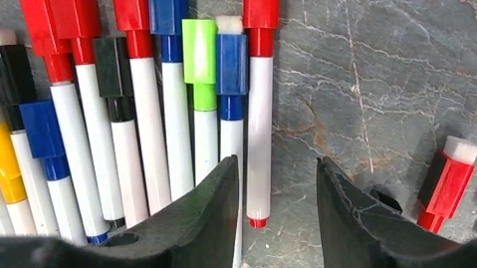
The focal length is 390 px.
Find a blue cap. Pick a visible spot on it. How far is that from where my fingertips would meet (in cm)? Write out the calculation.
Where the fingertips would meet: pixel (276, 169), depth ≈ 14.9 cm
Blue cap: pixel (39, 114), depth ≈ 15.6 cm
Ahead = object depth - fingertip depth = 15.6 - 14.9 = 0.7 cm
Right of the fingertips ≈ -9.6 cm
Down from the fingertips ≈ -2.2 cm
Straight-line distance = sqrt(ahead^2 + right^2 + down^2) = sqrt(0.7^2 + (-9.6)^2 + (-2.2)^2) = 9.9 cm
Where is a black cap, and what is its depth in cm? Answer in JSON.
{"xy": [4, 64], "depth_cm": 15.2}
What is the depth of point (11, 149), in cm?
16.2
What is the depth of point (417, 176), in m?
0.16
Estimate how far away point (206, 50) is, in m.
0.14
